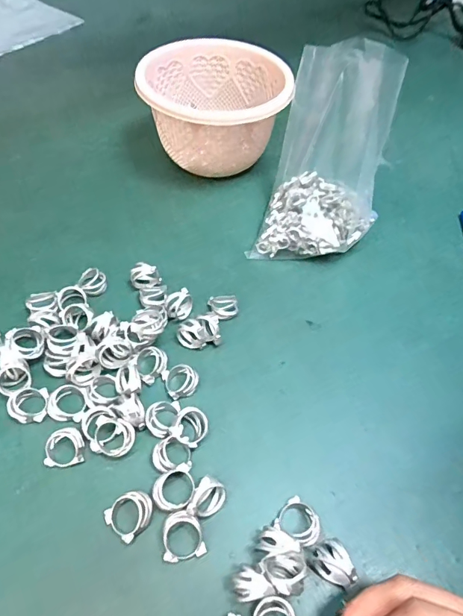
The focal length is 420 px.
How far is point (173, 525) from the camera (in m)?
0.23
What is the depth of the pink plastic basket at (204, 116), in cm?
43.1
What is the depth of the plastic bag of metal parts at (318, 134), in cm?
35.1
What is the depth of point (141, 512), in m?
0.24
